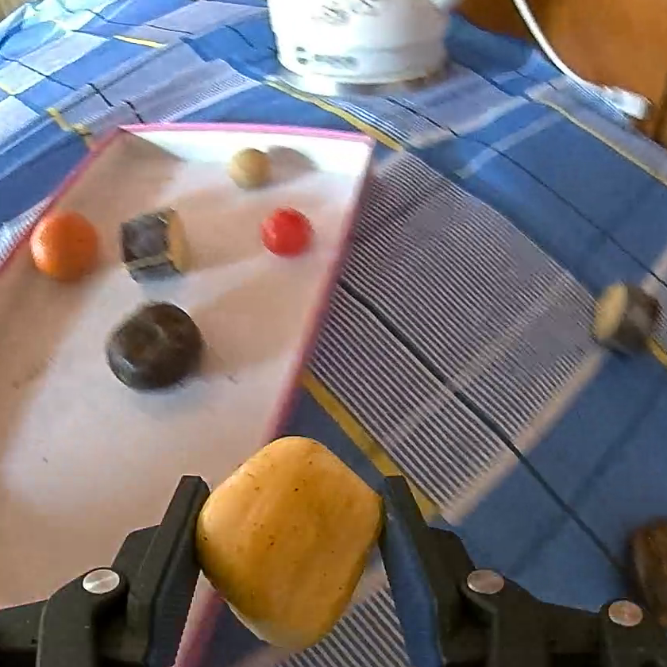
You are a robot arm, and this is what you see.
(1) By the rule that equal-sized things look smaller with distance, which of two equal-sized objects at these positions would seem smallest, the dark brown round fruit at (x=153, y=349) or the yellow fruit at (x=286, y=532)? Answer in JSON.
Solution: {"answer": "the dark brown round fruit"}
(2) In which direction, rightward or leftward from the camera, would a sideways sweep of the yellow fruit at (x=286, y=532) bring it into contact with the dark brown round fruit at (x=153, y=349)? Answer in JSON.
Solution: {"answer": "leftward"}
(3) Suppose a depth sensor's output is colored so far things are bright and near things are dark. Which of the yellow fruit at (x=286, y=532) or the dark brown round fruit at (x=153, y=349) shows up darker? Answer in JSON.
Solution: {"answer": "the yellow fruit"}
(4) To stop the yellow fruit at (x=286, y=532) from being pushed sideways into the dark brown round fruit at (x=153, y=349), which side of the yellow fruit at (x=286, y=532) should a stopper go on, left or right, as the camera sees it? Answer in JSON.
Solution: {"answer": "left"}
